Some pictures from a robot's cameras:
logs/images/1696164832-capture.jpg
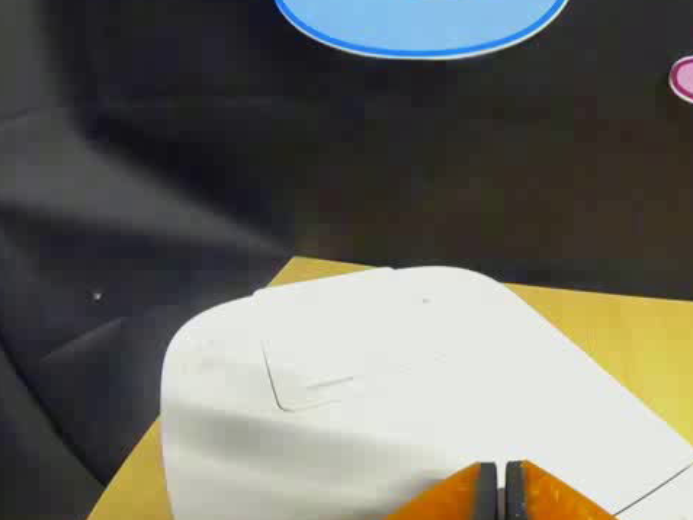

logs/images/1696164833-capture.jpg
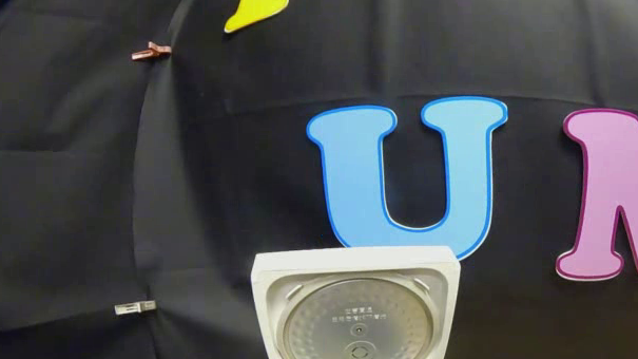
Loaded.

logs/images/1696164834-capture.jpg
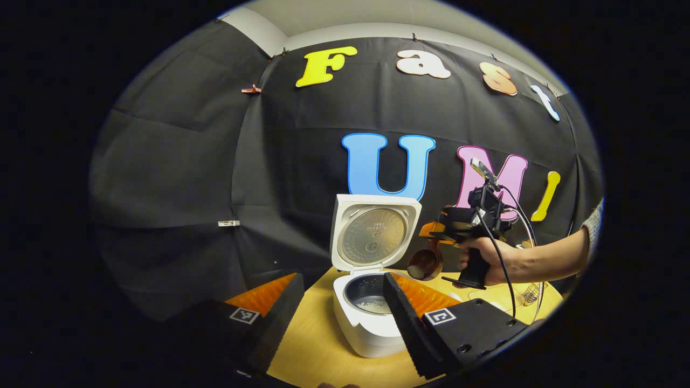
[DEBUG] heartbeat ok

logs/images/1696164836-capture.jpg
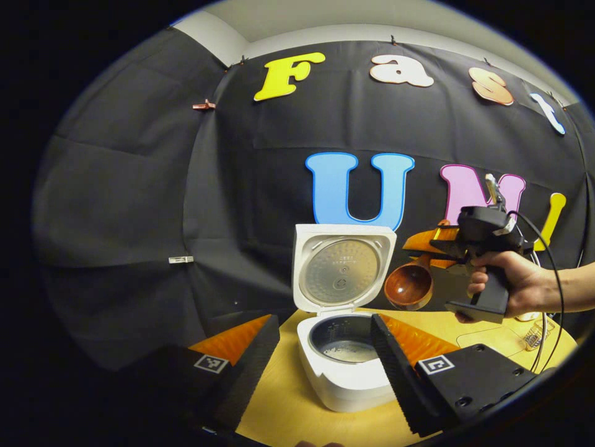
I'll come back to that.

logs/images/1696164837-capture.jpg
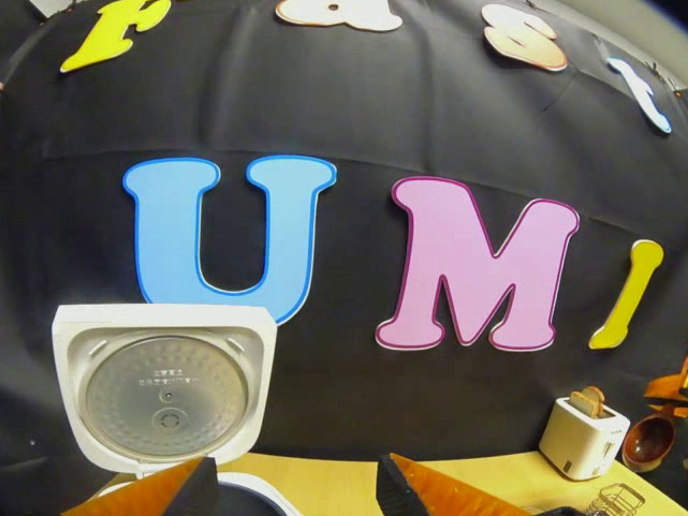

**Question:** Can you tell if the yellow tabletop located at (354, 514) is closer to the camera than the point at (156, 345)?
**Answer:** no

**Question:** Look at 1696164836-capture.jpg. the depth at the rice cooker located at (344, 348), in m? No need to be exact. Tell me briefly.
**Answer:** 0.42 m or so.

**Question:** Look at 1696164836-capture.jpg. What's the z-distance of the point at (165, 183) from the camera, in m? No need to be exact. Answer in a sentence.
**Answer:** That's 0.61 m.

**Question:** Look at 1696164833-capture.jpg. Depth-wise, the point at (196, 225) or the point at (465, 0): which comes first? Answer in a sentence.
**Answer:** It's the point at (465, 0).

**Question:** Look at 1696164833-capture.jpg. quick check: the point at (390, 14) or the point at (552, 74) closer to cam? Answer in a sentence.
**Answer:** The point at (552, 74) is nearer.

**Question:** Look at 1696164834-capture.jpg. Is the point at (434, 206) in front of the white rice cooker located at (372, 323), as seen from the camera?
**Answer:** no

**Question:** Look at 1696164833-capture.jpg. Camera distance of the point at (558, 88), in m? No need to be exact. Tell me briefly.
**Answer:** Roughly 0.41 m from the viewpoint.

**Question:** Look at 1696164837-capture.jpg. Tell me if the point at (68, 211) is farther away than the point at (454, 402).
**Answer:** no

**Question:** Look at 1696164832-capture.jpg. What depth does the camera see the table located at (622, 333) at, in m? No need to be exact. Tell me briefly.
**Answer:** Around 0.51 m.

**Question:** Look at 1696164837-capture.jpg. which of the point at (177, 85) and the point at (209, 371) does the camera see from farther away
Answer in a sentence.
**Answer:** The farther one is the point at (177, 85).

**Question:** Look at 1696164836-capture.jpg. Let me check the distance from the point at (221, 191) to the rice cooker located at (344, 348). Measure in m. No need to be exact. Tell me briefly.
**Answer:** About 0.74 m.

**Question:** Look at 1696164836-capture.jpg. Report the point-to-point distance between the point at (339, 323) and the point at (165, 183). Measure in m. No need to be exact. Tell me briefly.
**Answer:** Somewhere around 0.77 m.

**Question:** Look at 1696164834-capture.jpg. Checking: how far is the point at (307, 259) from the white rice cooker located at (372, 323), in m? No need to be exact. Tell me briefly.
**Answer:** Best guess: 0.61 m.

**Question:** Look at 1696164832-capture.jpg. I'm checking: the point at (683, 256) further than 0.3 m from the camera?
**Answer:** yes

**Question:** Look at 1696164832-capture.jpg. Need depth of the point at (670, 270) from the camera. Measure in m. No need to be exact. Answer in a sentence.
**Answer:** I'd estimate 0.50 m.

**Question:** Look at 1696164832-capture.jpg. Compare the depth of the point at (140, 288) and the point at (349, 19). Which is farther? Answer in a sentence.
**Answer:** The point at (140, 288) is the farther one.

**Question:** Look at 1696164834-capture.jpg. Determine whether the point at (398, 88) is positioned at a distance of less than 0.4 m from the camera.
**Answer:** no

